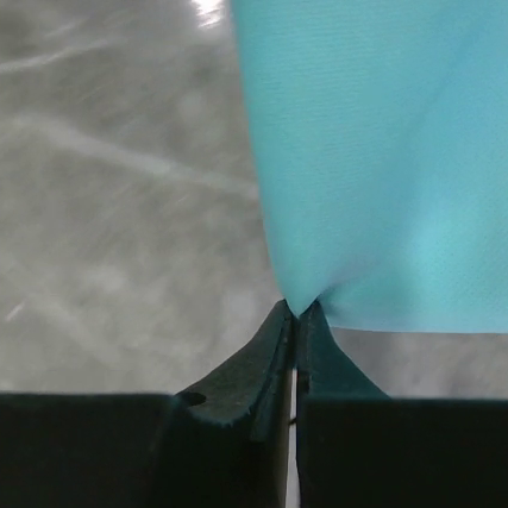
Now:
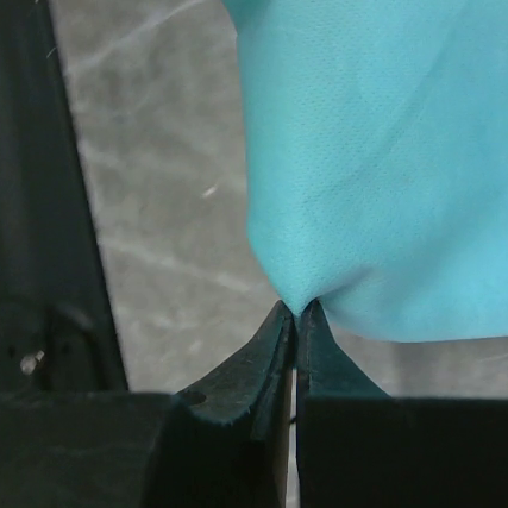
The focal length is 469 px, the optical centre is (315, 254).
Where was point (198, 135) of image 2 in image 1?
out of view
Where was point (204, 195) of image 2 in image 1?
[5, 317]
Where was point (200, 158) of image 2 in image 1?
out of view
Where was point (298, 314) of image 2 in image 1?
on the gripper
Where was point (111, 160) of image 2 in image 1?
out of view
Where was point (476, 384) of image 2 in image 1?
out of view
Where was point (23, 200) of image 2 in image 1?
out of view
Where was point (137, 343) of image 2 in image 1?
out of view
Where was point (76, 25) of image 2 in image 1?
out of view
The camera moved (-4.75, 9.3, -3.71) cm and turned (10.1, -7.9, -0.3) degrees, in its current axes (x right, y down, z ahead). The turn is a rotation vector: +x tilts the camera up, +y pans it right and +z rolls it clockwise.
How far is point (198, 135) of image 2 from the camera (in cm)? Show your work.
In image 1: out of view, so can't triangulate
Depth ~ 24.0 cm
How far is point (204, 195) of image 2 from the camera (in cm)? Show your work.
In image 1: (5, 317)
Lens distortion: small
Corrected for the turn = (5, 317) rotated by (-10.1, 7.9, 0.3) degrees = (81, 394)
Disparity in y = 394 - 195 = 199 px
Pixels from centre = 394 - 254 = 140 px
Depth = (focal length * move down - pixels from centre * move ahead) / disparity = (469 * 9.3 - 140 * (-3.71)) / 199 = (4361.7 - (-519.4)) / 199 = 4881.1 / 199 = 24.5 cm
